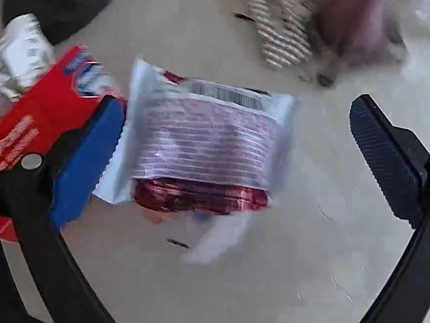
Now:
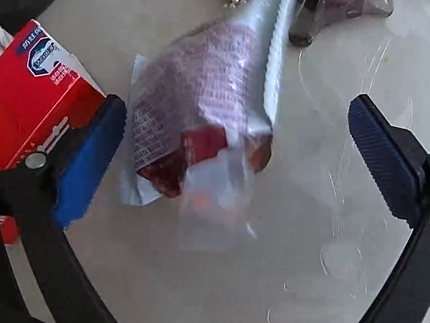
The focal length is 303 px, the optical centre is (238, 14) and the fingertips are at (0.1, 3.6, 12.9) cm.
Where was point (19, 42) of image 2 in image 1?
[66, 61]
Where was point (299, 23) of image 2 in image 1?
[326, 66]
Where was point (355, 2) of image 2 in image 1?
[375, 49]
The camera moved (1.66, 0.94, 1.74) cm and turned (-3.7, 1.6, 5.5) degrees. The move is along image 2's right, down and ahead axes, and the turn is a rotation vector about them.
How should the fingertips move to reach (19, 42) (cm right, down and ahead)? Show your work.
In image 1: (66, 61)
Lens distortion: too large to triangulate
Depth ≈ 11.4 cm
Right of the camera ≈ -10.2 cm
Down from the camera ≈ 1.3 cm
Offset = (right, down, depth) − fingertips = (-10.2, 1.3, 11.4) − (0.1, 3.6, 12.9) = (-10.3, -2.3, -1.5) cm
Between the fingers? no
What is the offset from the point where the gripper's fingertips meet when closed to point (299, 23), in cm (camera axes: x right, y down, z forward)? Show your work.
In image 1: (326, 66)
Lens distortion: too large to triangulate
Depth ≈ 14.3 cm
Right of the camera = (x − centre x) × depth / focal length = (299 − 238) × 14.3 / 303 = 2.9 cm
Down from the camera = (y − centre y) × depth / focal length = (23 − 14) × 14.3 / 303 = 0.4 cm
Offset = (right, down, depth) − fingertips = (2.9, 0.4, 14.3) − (0.1, 3.6, 12.9) = (2.8, -3.2, 1.4) cm
Between the fingers? no
